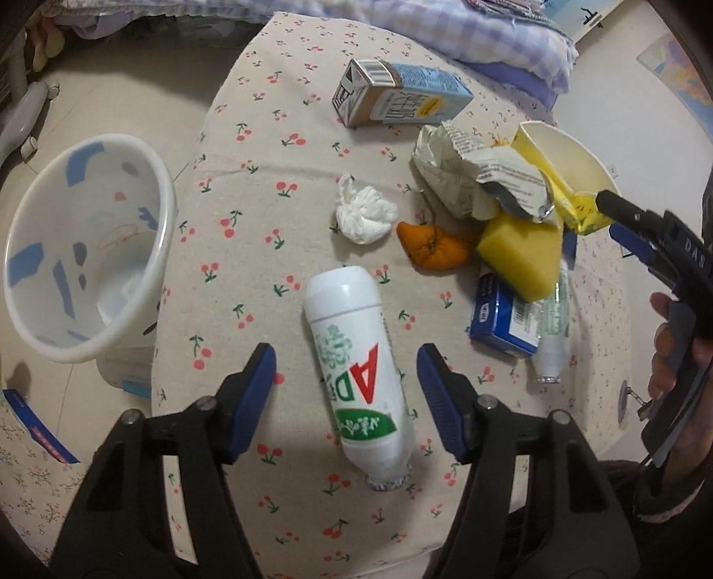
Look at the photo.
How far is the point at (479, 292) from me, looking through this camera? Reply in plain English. The point at (479, 292) is at a depth of 18.1 cm.
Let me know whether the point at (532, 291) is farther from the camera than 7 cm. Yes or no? yes
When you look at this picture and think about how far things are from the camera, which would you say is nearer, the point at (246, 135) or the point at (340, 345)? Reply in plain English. Of the two, the point at (246, 135) and the point at (340, 345), the one nearest the camera is the point at (340, 345).
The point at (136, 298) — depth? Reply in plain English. From the viewpoint of this photo, the point at (136, 298) is 13.2 cm away.
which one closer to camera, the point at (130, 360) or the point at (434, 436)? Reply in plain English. Between the point at (130, 360) and the point at (434, 436), the one closer to the camera is the point at (434, 436).
